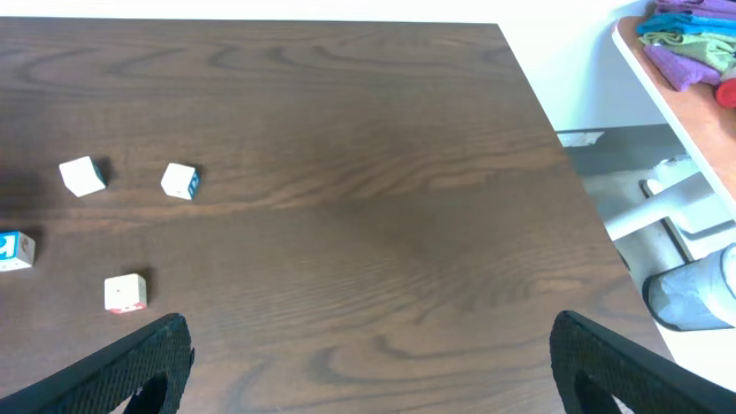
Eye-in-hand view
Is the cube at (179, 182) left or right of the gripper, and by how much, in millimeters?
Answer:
left 221
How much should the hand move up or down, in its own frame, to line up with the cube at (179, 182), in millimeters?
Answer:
down 87
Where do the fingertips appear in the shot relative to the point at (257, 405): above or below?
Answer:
above
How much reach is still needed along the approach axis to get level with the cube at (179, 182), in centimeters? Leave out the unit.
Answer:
33.8
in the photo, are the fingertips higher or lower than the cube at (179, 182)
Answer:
lower
